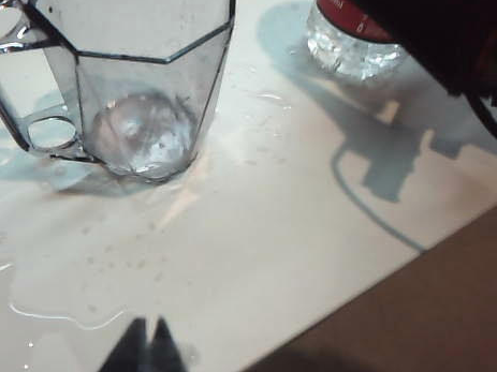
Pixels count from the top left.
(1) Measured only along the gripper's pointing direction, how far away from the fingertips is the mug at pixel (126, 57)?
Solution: 9.6 cm.
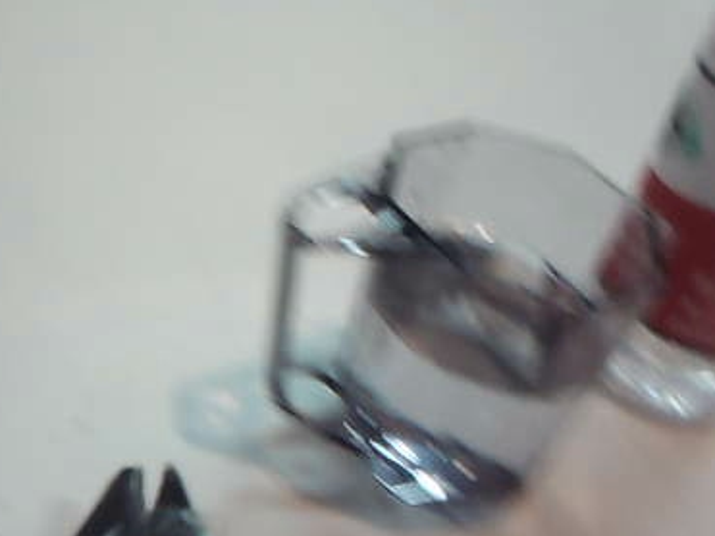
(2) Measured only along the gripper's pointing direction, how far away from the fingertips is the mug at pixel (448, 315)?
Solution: 11.9 cm.
